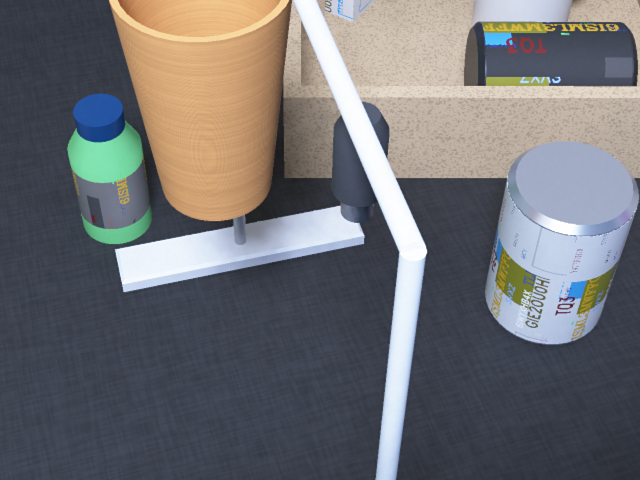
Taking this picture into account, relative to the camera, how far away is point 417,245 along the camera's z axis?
320mm

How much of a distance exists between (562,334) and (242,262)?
8.14 inches

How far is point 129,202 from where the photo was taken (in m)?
0.715

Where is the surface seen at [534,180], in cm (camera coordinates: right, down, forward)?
(12.1, -3.4, 63.0)

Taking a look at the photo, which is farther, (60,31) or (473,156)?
(60,31)

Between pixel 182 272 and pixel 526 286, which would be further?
pixel 182 272

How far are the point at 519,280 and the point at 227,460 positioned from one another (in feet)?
0.653

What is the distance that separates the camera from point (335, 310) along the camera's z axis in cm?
70.6

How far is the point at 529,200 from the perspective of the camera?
620mm

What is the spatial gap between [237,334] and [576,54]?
301mm

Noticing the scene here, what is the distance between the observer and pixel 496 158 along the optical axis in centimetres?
77.0

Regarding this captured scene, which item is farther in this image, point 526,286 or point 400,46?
point 400,46

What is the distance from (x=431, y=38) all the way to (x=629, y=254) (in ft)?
0.817

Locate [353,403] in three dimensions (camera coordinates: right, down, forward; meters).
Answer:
(0.020, 0.097, 0.660)

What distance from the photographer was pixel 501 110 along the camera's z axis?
0.736 metres

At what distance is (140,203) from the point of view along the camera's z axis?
0.725 m

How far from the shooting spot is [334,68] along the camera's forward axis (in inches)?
14.46
